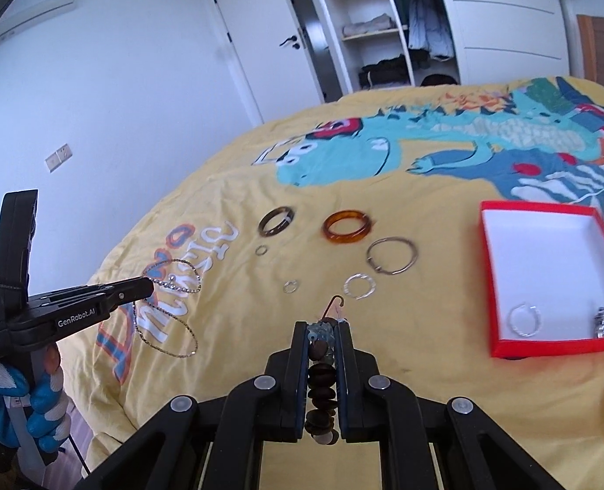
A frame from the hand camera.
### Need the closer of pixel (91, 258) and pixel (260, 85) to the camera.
Pixel (91, 258)

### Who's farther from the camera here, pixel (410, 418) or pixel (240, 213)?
Pixel (240, 213)

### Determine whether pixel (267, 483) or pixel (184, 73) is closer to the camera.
Pixel (267, 483)

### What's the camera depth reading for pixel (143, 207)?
1.53 m

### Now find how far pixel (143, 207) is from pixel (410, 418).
1.83 m

